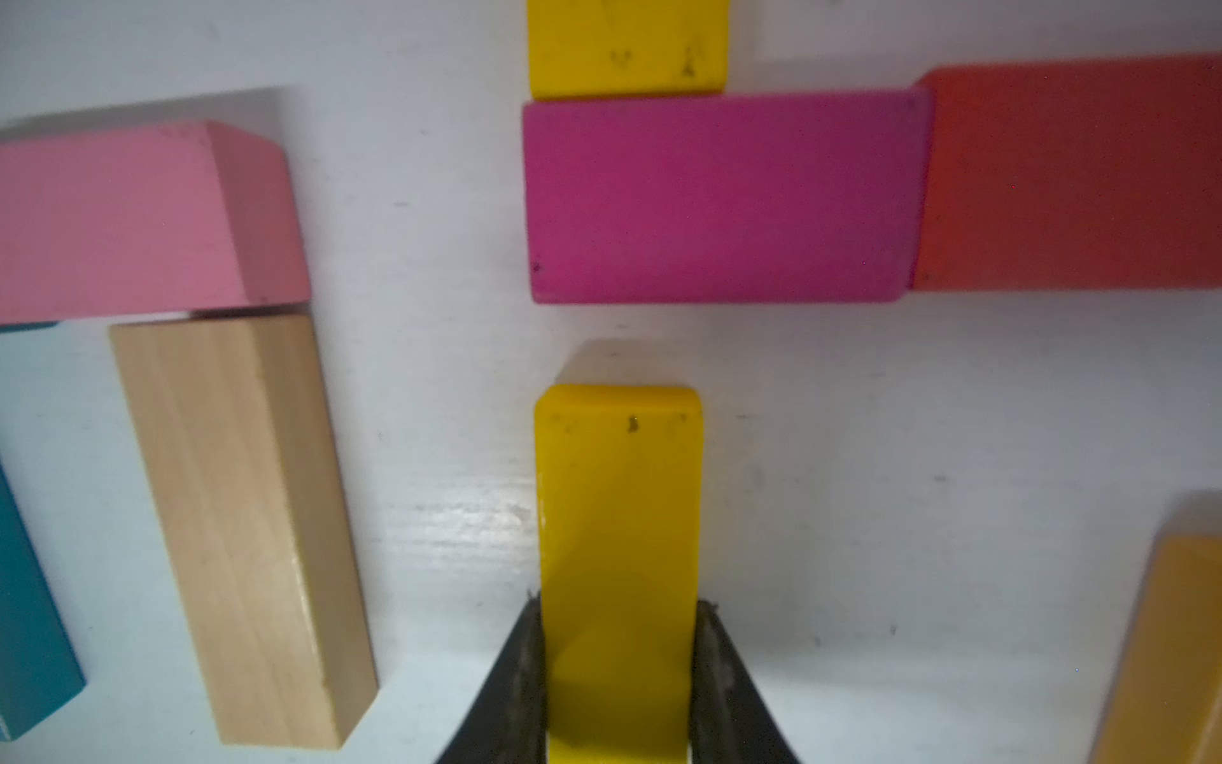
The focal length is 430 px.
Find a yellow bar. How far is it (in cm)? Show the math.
Pixel: (627, 47)
Opposite edges: (528, 50), (728, 50)
Span in the image = 728 - 528 = 200 px
Real span ~ 3.0 cm
Depth = focal length * real span / span in the image = 430 * 3.0 / 200 = 6.5 cm
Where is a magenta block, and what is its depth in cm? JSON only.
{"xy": [720, 199], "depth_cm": 6.7}
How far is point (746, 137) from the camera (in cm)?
6.5
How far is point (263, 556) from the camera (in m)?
0.09
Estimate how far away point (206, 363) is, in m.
0.08
